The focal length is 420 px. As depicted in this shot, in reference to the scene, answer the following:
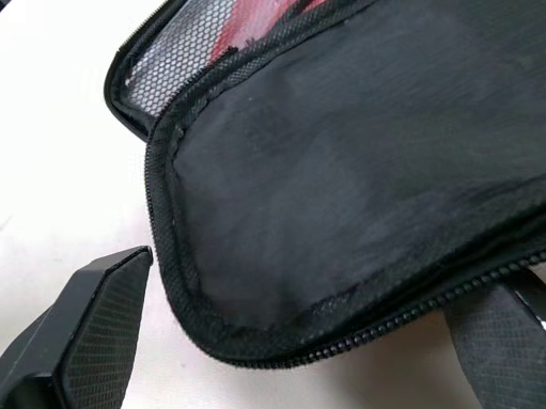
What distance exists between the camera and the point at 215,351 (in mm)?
93

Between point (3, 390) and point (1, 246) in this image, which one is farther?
point (1, 246)

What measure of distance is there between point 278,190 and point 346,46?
63 mm

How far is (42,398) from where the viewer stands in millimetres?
58

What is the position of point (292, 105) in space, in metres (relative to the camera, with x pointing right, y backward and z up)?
(0.006, -0.142, 0.033)

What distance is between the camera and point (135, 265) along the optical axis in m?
0.090

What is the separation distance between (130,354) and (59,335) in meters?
0.026

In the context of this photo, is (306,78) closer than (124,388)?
No

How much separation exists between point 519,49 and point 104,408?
127mm

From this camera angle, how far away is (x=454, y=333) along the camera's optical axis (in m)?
0.086

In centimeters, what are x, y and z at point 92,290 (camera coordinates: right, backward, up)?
(-3.2, -7.3, -1.6)

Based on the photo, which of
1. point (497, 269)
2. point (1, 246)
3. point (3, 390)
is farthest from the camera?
point (1, 246)

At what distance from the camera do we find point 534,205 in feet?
0.245

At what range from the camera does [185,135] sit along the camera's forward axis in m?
0.157

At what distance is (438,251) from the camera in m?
0.077

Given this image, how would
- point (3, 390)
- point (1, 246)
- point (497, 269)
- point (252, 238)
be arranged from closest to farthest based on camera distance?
point (3, 390) → point (497, 269) → point (252, 238) → point (1, 246)

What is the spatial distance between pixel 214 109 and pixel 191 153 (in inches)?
0.89

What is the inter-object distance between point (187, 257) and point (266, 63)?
86 mm

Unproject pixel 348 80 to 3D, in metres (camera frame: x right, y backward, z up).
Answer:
(0.024, -0.138, 0.039)

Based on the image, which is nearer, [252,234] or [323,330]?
[323,330]

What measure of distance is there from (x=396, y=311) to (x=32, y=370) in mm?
61

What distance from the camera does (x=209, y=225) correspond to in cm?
12.2

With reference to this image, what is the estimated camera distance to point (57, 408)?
60 mm
